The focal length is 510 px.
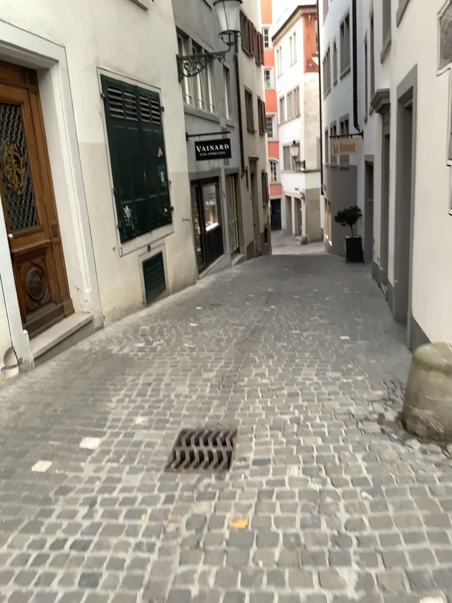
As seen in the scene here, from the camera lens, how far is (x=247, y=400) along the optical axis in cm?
363

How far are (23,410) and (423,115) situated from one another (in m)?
3.52

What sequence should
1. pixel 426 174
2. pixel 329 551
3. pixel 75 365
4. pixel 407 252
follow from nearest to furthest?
pixel 329 551 → pixel 426 174 → pixel 407 252 → pixel 75 365

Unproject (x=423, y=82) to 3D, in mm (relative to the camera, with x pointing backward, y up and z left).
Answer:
(-3441, 1476, -1338)

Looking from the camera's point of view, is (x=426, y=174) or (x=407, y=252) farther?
(x=407, y=252)

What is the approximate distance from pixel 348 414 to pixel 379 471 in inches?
26.8

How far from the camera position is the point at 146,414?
3527mm

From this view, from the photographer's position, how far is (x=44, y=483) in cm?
273

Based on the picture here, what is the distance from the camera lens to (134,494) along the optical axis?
260 cm

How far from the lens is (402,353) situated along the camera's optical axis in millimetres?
4348

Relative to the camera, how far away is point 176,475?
2.75 meters

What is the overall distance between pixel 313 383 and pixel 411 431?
3.41 feet

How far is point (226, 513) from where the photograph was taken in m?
2.37

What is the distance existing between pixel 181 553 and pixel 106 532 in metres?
0.40

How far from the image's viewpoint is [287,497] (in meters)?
2.45

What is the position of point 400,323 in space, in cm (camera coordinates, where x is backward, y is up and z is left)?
(-489, -22, -168)

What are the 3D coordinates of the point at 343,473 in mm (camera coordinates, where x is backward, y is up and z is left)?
(-2588, -888, -597)

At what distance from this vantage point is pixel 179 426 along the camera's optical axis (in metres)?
3.33

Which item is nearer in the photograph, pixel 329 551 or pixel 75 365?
pixel 329 551

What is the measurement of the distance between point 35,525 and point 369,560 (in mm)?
1516

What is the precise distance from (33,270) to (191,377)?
2.02 m

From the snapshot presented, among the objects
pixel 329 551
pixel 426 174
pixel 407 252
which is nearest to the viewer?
pixel 329 551
